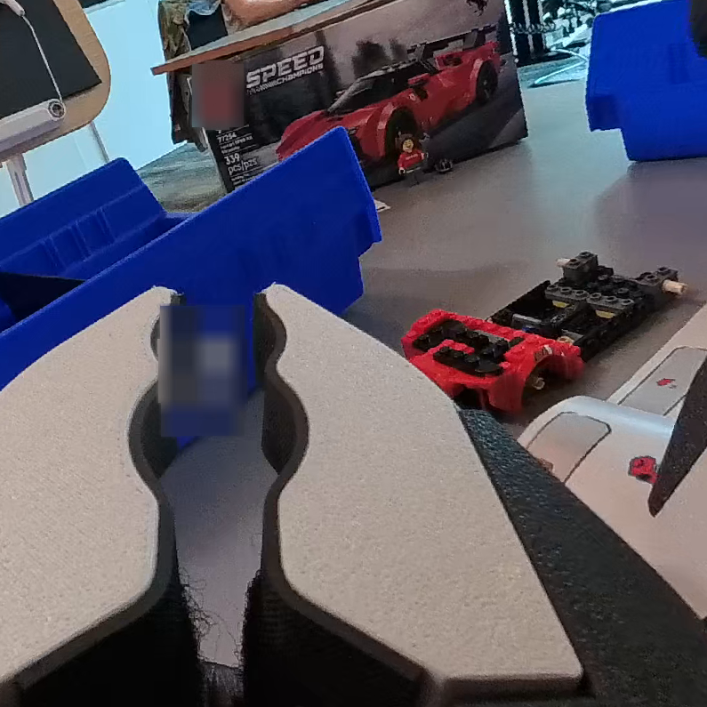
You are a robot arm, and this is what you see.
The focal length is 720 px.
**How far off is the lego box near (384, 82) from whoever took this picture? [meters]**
0.615m

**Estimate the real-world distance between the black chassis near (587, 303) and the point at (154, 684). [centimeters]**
31.8cm

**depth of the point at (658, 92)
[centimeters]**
49.4cm

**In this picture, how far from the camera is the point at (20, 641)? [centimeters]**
6.3cm

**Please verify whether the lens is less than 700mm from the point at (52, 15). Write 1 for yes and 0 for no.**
1

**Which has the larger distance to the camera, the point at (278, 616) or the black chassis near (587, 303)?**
the black chassis near (587, 303)

